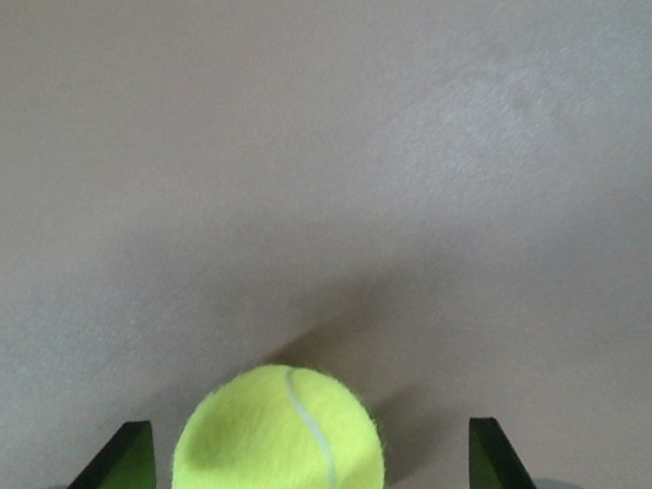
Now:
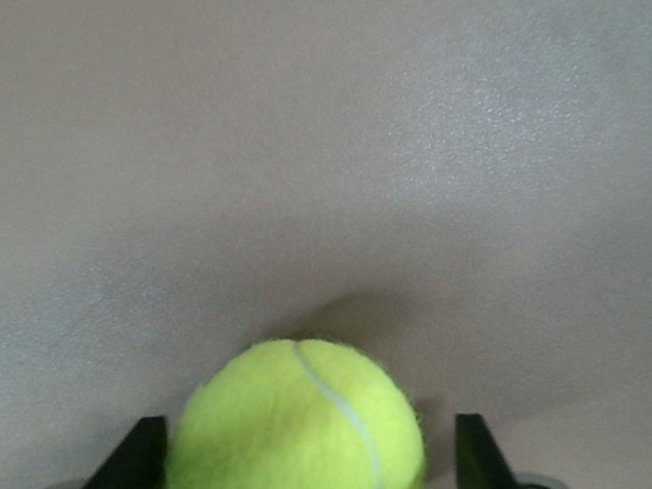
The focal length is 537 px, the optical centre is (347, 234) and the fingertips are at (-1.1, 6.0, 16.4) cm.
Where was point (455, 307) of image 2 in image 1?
[435, 304]
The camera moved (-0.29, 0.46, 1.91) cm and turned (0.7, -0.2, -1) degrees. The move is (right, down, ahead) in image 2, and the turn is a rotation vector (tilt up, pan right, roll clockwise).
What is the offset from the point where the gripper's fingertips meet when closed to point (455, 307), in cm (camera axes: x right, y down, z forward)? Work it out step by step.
Same point in image 1: (435, 304)
Lens distortion: small
With the camera's turn undone = (435, 304) rotated by (-0.7, 0.2, 1) degrees = (436, 312)
Disparity in x = 436 - 455 = -19 px
Pixels from centre = 436 - 347 = 89 px
Depth = (focal length * move right - pixels from centre * move ahead) / disparity = (537 * (-0.29) - 89 * 1.91) / (-19) = (-155.73 - 169.99) / (-19) = -325.72 / (-19) = 17.1 cm
Right of the camera = (x - centre x) * depth / focal length = (455 - 347) * 17.1 / 537 = 3.4 cm
Down from the camera = (y - centre y) * depth / focal length = (307 - 234) * 17.1 / 537 = 2.3 cm
From the fingertips = (right, down, depth) - fingertips = (3.4, 2.3, 17.1) - (-1.1, 6.0, 16.4) = (4.5, -3.7, 0.7) cm
Between the fingers? no
